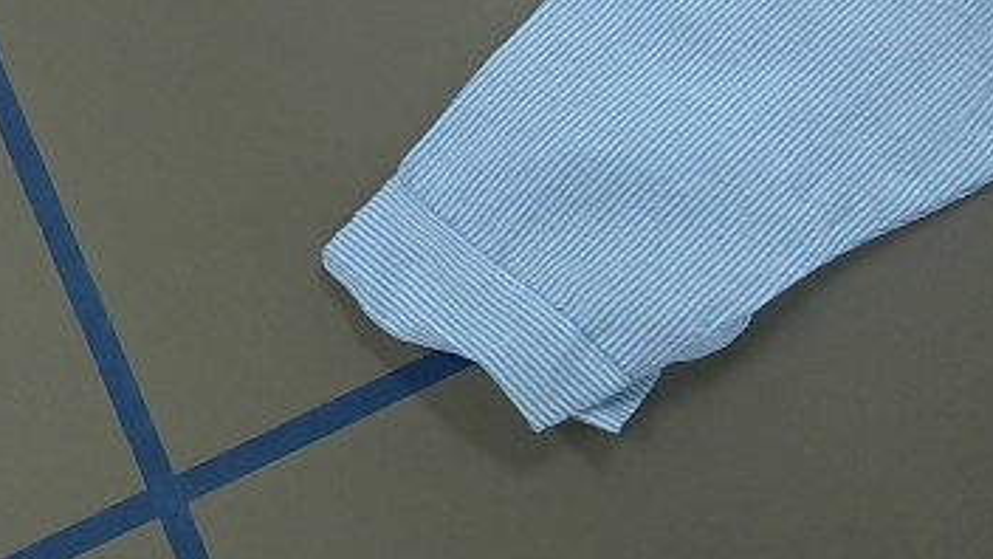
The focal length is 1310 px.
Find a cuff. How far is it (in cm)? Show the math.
Pixel: (410, 269)
Edge pixels: (350, 222), (610, 430)
Apparent size = √((610 - 350)² + (430 - 222)²) = 333 px
Physical size ≈ 11.1 cm
Depth = focal length · physical size / apparent size = 1310 · 11.1 / 333 = 43.7 cm
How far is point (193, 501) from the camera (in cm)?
43.4
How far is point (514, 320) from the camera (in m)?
0.433
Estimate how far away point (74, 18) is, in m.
0.484
